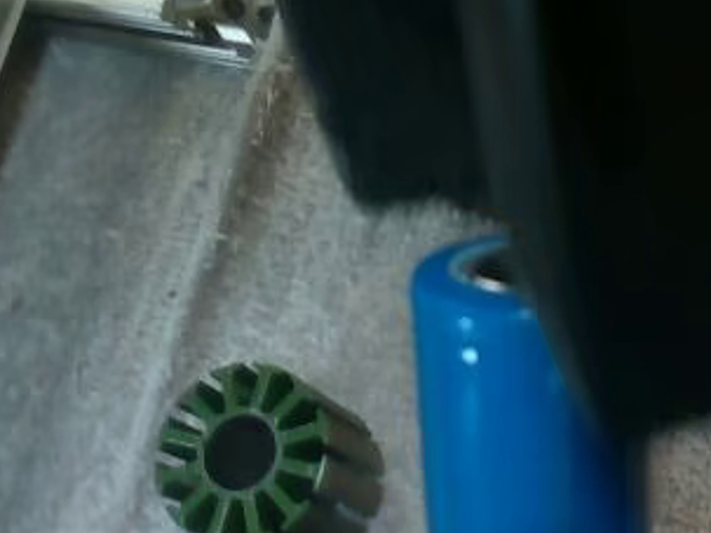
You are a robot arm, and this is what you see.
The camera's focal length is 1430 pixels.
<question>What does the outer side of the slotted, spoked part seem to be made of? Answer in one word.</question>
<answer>Metal</answer>
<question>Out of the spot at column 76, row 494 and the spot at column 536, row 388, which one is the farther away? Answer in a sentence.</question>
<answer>Comparing how far the spot at column 76, row 494 and the spot at column 536, row 388 are from the camera, the farther is the spot at column 76, row 494.</answer>
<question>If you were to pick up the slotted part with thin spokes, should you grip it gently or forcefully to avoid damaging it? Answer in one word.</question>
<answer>Gently</answer>
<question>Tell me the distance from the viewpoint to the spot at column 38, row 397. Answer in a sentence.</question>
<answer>The distance between the lens and the spot at column 38, row 397 is 37.2 centimeters.</answer>
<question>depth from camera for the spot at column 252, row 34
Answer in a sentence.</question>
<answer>Measured from the camera, the spot at column 252, row 34 is 37.9 centimeters away.</answer>
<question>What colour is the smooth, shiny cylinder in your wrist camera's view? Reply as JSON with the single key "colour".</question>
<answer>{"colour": "blue"}</answer>
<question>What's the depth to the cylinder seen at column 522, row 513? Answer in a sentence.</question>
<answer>Looking through the camera, the cylinder seen at column 522, row 513 is about 8.7 centimeters away.</answer>
